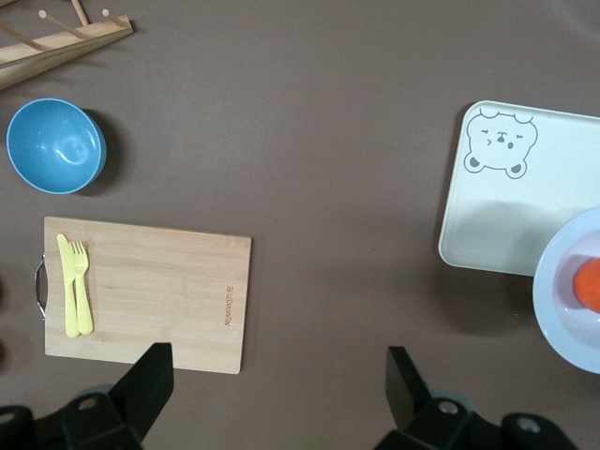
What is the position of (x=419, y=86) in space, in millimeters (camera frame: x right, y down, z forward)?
(181, -221, 562)

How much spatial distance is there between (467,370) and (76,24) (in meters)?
0.844

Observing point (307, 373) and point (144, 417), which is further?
point (307, 373)

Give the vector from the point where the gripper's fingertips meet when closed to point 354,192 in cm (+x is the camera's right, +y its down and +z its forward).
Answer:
(9.4, -12.1, 42.1)

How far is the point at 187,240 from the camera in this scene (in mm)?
579

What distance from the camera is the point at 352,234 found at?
59.6cm

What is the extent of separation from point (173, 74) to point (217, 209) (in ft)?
0.709

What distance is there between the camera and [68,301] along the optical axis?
0.586m

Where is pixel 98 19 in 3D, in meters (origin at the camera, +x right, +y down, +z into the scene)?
(-0.306, -0.314, 0.539)

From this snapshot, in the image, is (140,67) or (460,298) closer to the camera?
(140,67)

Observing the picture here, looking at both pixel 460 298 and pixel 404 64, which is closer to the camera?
pixel 404 64

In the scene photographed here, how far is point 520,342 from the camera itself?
0.627 m

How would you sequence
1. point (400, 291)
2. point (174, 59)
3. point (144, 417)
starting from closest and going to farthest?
1. point (144, 417)
2. point (174, 59)
3. point (400, 291)

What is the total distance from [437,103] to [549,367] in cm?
49.8

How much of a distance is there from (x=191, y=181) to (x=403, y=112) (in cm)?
35.1

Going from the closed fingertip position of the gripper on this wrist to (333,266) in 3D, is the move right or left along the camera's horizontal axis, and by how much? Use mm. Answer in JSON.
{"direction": "right", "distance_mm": 60}

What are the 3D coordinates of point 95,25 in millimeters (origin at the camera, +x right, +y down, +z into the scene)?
(-299, -292, 518)

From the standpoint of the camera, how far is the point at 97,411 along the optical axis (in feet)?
0.337

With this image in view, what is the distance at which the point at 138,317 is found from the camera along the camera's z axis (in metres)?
0.598

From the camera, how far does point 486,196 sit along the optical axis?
586 mm

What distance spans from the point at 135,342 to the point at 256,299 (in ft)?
0.707

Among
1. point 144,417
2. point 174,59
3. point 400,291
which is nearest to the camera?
point 144,417

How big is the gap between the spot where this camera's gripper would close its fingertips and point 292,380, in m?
0.510

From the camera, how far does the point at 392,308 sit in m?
0.615

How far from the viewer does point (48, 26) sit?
54.2 centimetres

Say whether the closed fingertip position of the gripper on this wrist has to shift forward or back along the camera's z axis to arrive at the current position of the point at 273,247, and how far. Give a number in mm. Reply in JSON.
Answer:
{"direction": "forward", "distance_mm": 432}

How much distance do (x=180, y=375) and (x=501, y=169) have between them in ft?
2.094
